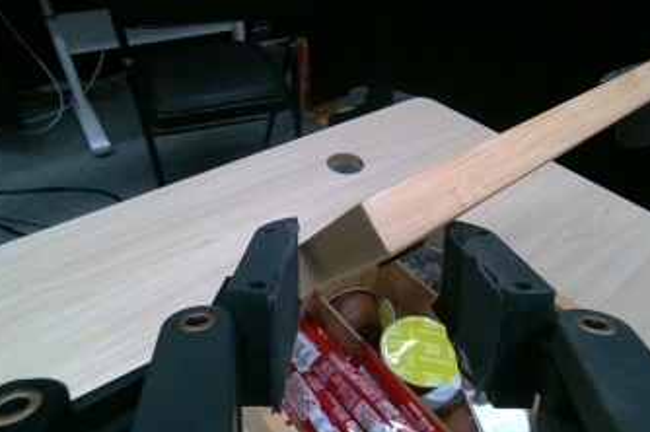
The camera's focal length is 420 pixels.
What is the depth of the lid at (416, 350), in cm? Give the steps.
True span ≈ 4.9 cm
Opposite edges: (405, 317), (428, 385)
Apparent span = √((428 − 405)² + (385 − 317)²) = 72 px
Distance = focal length × true span / apparent span = 420 × 4.9 / 72 = 28.6 cm
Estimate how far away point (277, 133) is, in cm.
175.7
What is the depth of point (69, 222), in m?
0.446
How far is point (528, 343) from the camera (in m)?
0.075
